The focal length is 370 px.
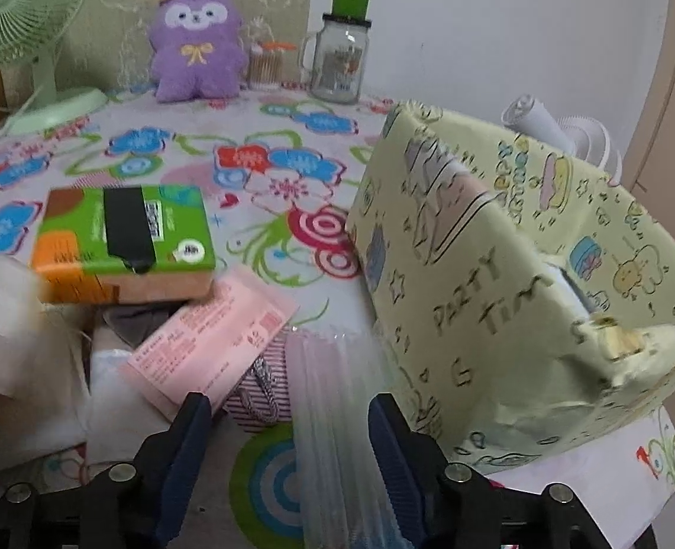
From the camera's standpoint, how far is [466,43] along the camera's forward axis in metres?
0.612

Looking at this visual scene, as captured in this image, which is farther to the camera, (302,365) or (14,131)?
(14,131)

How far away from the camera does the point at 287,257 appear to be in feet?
0.710

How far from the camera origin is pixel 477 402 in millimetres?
94

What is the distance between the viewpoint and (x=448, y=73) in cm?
65.3

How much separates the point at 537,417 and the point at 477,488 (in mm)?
26

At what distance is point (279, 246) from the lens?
0.224 m

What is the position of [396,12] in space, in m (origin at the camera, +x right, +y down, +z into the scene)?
(0.127, -0.487, 0.546)

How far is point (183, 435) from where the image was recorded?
0.083 metres

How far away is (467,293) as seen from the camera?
10.4cm

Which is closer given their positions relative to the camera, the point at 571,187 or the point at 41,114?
the point at 571,187

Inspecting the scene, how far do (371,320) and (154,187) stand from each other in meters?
0.126

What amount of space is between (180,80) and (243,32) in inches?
7.27

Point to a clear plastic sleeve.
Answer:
(338, 453)

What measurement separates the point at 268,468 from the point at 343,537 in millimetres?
40

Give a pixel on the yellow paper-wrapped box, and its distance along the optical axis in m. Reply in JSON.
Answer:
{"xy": [516, 282], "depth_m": 0.085}

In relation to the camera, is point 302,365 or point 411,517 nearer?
point 411,517

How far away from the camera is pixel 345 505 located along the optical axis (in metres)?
0.117

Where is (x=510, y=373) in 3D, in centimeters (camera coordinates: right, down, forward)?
(4.5, 2.4, 8.4)
